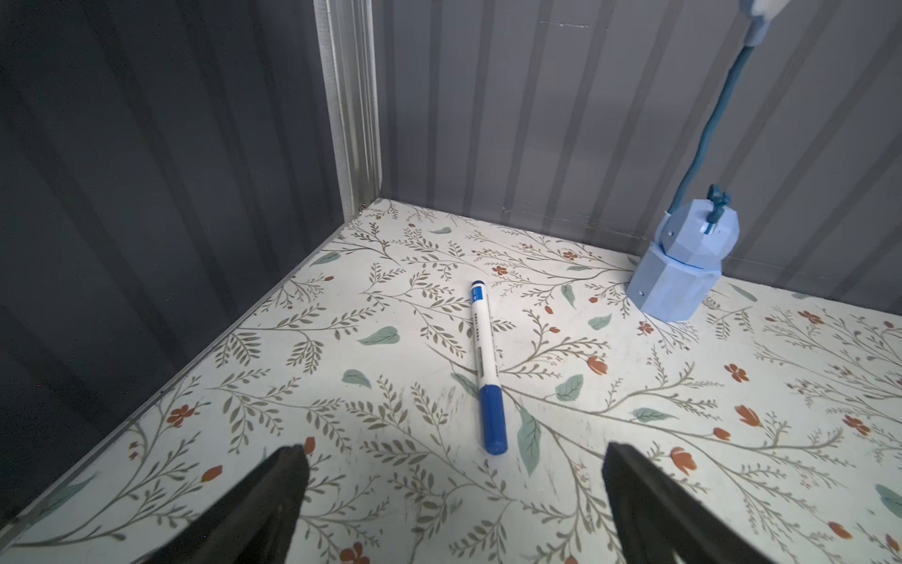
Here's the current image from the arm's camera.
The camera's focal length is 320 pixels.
Can you see if the blue marker seen at (490, 384) is left of the fingertips?
A) No
B) Yes
A)
How far ahead of your fingertips is the blue marker seen at (490, 384), counting only the way the gripper faces?
A) 40 mm
B) 63 mm
C) 100 mm
D) 25 mm
C)
